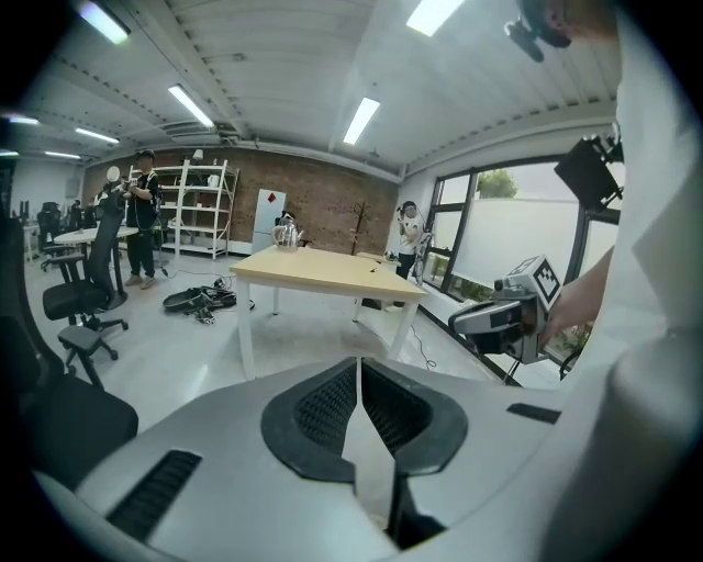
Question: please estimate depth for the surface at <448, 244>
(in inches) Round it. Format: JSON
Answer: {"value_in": 104}

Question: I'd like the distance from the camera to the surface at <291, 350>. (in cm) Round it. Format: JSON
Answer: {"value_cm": 121}

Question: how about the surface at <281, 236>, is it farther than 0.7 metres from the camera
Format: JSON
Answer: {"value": true}

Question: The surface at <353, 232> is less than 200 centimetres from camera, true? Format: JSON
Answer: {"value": false}

